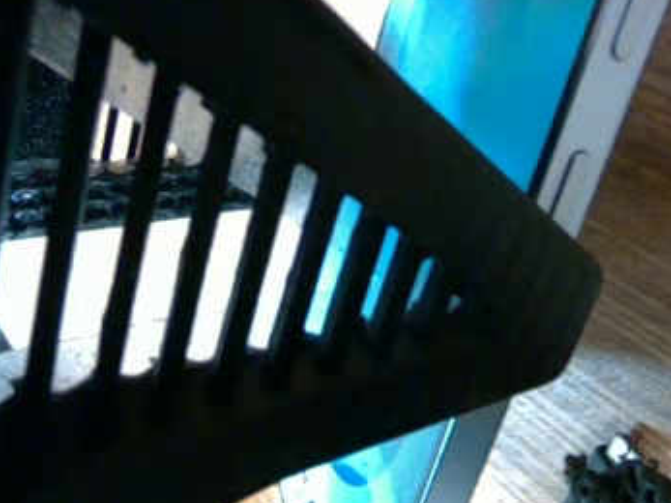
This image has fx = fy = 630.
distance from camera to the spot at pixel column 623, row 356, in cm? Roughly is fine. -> 13 cm from the camera.
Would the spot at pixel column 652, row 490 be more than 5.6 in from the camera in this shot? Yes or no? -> No.
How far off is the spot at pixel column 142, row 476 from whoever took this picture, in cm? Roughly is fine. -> About 5 cm.
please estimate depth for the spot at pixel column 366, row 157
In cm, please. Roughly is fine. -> 5 cm.
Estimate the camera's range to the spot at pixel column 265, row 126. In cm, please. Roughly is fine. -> I'd estimate 4 cm.
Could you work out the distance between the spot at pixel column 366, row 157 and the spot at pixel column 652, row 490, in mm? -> My estimate is 62 mm.
